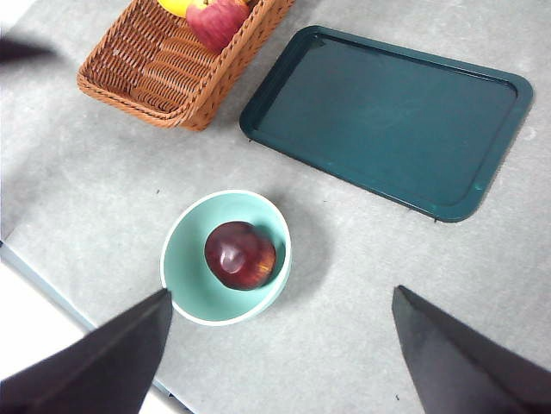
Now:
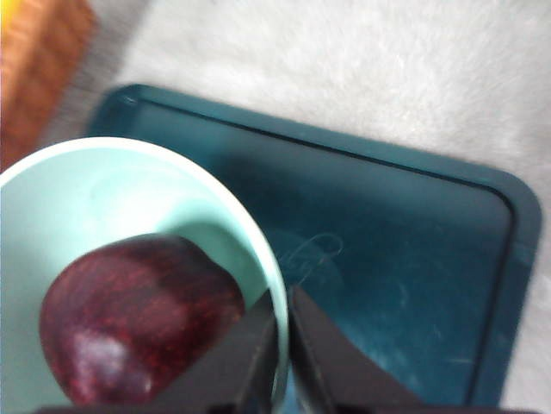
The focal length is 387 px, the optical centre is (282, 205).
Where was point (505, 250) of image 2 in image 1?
[509, 112]
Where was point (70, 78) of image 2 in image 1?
[279, 24]
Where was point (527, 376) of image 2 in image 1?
[510, 171]
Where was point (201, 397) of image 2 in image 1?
on the gripper
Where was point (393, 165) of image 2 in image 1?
[455, 71]
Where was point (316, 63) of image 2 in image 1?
[420, 24]
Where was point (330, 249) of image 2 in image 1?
[412, 108]
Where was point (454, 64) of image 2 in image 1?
[498, 29]
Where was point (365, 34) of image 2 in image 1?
[451, 12]
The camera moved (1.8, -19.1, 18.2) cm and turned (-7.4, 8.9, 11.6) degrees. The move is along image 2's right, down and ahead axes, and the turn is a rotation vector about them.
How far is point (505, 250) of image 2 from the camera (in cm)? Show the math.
Match in image 1: (509, 112)
Lens distortion: small
With the camera's turn undone = (509, 112) rotated by (7.4, -8.9, -11.6) degrees = (416, 29)
Parallax in y = 29 - 250 = -221 px
Pixels from centre = 29 - 205 = -176 px
Depth = (focal length * move down - pixels from centre * move ahead) / parallax = (387 * (-19.1) - (-176) * 18.2) / (-221) = (-7391.7 - (-3203.2)) / (-221) = -4188.5 / (-221) = 19.0 cm
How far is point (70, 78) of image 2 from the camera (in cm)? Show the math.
Match in image 1: (279, 24)
Lens distortion: small
With the camera's turn undone = (279, 24) rotated by (7.4, -8.9, -11.6) degrees = (171, -35)
Parallax in y = -35 - 78 = -113 px
Pixels from centre = -35 - 205 = -240 px
Depth = (focal length * move down - pixels from centre * move ahead) / parallax = (387 * (-19.1) - (-240) * 18.2) / (-113) = (-7391.7 - (-4368)) / (-113) = -3023.7 / (-113) = 26.8 cm
